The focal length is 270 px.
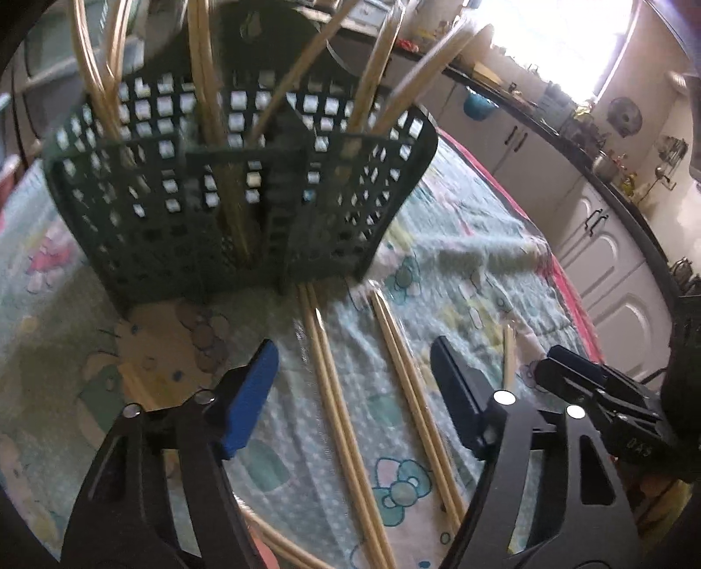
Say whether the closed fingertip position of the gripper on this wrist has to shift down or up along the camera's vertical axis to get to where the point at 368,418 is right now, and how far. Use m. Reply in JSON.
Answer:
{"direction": "down", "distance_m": 0.043}

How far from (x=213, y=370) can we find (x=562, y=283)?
443 mm

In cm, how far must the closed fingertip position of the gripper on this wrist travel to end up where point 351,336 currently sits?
3.3

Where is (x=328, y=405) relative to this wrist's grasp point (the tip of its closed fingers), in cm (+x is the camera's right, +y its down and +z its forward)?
(-1.1, 3.2, 0.3)

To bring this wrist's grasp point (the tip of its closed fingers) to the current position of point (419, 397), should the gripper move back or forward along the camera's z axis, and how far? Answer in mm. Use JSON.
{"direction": "forward", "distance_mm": 19}

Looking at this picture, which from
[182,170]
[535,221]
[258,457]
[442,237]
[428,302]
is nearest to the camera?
[182,170]

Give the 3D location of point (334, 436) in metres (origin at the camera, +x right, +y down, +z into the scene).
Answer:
(-0.008, 0.082, 0.124)

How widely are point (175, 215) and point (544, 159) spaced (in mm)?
1546

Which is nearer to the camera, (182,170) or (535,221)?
(182,170)

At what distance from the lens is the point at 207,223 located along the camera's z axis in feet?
0.358

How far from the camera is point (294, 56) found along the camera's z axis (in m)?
0.112

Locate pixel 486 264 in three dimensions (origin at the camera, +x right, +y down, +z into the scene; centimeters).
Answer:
(13.9, -1.5, 25.0)

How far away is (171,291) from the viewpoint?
0.134 meters

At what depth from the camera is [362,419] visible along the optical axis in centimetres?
13.4

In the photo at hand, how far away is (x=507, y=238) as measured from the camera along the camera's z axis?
0.300 meters

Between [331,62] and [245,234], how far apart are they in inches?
4.53

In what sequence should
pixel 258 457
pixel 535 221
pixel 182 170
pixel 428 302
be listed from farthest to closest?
pixel 535 221, pixel 428 302, pixel 258 457, pixel 182 170

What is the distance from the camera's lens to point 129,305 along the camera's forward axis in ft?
0.405

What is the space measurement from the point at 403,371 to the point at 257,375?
0.318 feet

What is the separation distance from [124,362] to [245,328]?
7.9 cm

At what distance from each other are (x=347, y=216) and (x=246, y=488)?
15.3 cm

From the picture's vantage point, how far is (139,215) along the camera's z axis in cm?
9.0

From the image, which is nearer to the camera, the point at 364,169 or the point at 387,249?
the point at 364,169

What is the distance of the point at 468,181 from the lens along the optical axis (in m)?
0.394

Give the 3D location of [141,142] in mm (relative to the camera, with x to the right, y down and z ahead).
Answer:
(-73, -48, 64)

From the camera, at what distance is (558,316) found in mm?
258
